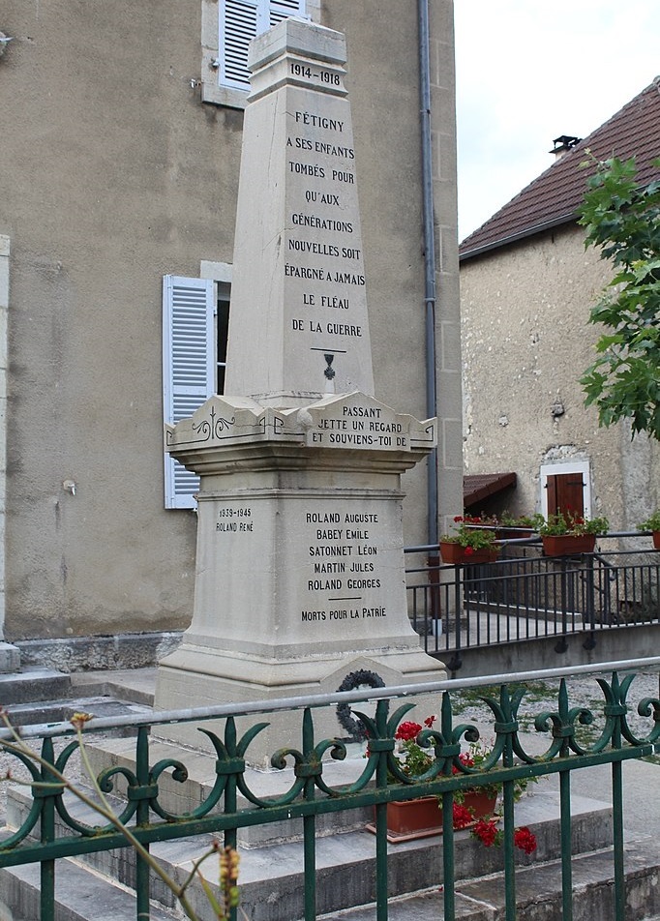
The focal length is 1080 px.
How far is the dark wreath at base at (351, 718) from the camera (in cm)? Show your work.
Edge pixels: (370, 670), (346, 740)
Physical size ≈ 31.2 cm
Size in pixels = √((370 - 346)² + (740 - 670)²) = 74 px
Depth = focal length · physical size / size in pixels = 1080 · 31.2 / 74 = 455.4 cm
